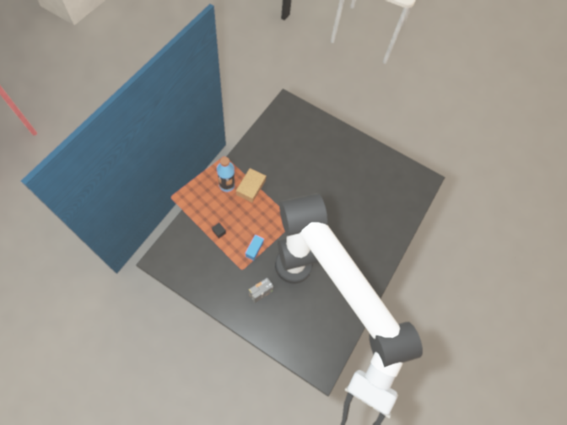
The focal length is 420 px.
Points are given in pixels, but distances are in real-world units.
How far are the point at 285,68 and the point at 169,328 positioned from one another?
1.743m

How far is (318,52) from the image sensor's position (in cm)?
278.6

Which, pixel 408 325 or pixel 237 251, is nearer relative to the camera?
pixel 408 325

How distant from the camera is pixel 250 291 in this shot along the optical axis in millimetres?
1293

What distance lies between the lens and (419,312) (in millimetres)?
2110

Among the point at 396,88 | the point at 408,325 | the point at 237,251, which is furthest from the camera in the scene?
the point at 396,88

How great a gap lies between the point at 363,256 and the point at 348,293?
391 mm

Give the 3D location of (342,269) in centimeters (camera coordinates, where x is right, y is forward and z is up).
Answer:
(15.2, 106.3, -14.5)

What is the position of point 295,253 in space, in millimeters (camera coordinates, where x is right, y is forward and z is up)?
(36, 1210, -119)

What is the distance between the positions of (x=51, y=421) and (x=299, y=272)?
133.4cm

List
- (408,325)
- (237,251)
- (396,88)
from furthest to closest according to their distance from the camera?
(396,88)
(237,251)
(408,325)

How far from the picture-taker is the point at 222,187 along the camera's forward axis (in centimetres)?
148.1

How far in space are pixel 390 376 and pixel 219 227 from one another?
0.700 meters

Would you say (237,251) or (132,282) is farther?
(132,282)

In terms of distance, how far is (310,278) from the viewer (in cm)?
139.4

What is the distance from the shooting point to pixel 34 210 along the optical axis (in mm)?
2178

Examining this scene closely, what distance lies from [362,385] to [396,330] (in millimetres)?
175

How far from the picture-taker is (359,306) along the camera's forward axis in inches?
42.02

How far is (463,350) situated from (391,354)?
4.008ft

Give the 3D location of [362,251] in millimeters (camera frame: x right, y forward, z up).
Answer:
(273, 1448, -136)

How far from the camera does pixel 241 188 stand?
147.1cm

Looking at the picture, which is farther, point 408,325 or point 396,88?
point 396,88

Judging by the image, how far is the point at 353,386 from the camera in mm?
1098
